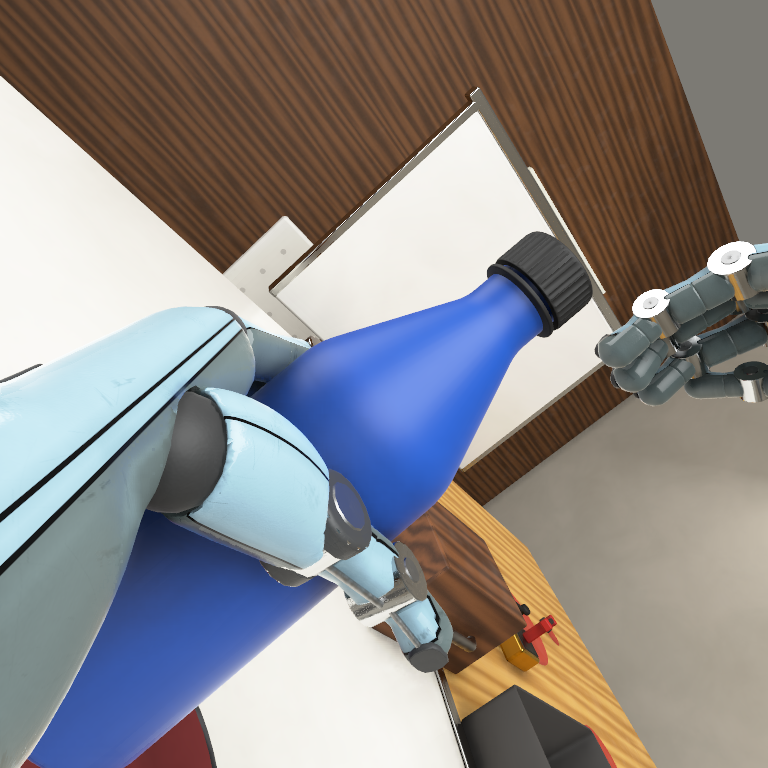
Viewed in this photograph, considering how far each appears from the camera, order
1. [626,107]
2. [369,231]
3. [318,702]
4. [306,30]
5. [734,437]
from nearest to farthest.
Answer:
1. [318,702]
2. [369,231]
3. [306,30]
4. [626,107]
5. [734,437]

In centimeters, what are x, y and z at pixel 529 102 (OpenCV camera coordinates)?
(62.6, -121.1, 229.4)

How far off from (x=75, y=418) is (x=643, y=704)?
9.485 feet

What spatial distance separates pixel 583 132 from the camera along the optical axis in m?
2.41

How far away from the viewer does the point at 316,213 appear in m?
2.33

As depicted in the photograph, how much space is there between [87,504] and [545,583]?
185.9 cm

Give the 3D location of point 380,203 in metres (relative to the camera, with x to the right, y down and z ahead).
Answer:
(-0.009, -0.452, 1.336)

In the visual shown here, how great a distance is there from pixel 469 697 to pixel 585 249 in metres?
2.44

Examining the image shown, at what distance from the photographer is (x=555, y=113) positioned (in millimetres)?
2342

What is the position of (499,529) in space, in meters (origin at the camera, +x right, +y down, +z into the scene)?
(0.371, 0.468, 1.714)

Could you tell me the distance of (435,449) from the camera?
0.16 metres

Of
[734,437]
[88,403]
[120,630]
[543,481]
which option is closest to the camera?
[88,403]

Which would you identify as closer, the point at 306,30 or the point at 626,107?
the point at 306,30

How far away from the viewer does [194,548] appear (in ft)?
0.49

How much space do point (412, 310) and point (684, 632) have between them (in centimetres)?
202.7

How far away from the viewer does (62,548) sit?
62 mm

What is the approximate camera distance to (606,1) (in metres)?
2.16

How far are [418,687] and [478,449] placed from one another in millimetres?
1219

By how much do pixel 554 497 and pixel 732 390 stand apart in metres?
3.18

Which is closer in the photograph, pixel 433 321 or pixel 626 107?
pixel 433 321

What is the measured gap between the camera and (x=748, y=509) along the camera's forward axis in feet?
8.27

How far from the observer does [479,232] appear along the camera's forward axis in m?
1.43

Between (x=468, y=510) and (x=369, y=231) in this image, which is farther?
(x=468, y=510)
